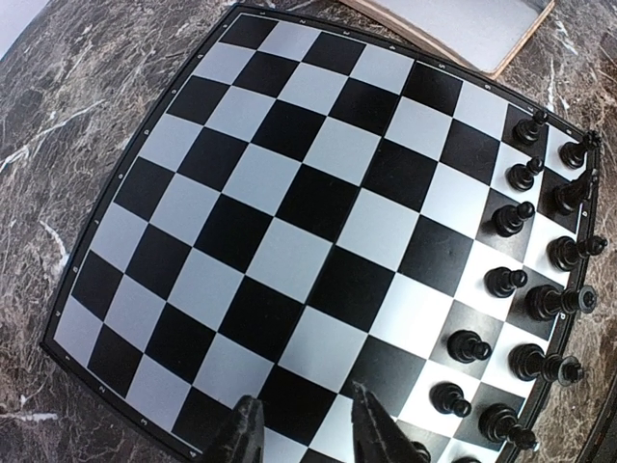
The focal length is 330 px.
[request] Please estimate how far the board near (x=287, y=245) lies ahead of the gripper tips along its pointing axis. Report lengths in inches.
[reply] 3.1 in
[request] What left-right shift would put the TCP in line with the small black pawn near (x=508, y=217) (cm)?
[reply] Right: 10.1 cm
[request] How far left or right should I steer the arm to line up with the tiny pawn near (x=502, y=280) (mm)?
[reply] Right: 93 mm
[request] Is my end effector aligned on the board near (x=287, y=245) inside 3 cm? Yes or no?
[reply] Yes
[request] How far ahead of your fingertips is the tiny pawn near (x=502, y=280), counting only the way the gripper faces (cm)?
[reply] 5.3 cm
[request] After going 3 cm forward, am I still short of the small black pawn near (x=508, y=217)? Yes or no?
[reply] Yes
